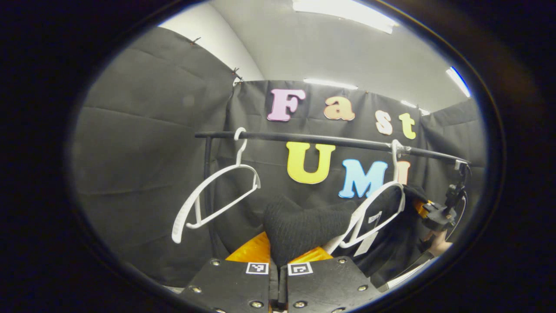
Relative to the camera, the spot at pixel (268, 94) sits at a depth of 1.021 metres.
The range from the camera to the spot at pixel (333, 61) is 1.628 metres.
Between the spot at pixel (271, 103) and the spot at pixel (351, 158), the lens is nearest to the spot at pixel (351, 158).
